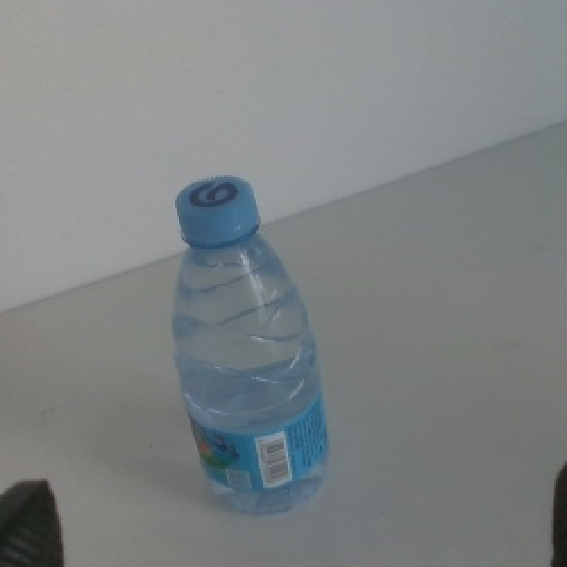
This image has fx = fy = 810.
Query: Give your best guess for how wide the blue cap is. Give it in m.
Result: 0.03
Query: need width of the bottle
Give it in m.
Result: 0.06
